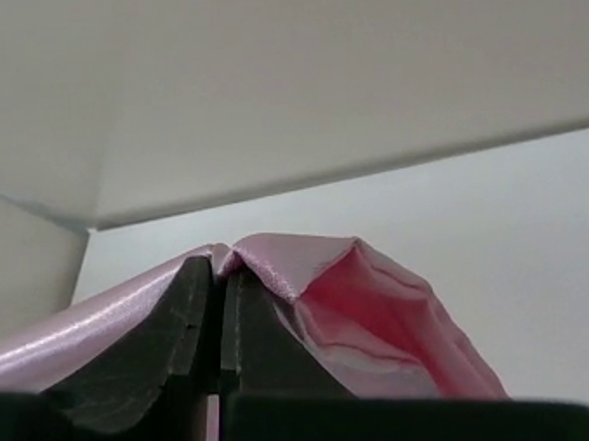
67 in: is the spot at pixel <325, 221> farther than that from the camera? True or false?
False.
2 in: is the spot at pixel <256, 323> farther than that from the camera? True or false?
True.
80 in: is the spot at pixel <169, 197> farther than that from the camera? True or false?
False.
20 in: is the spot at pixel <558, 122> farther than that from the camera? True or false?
True.
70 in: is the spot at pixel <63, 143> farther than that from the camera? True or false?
False.
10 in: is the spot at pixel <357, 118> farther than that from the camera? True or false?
True.
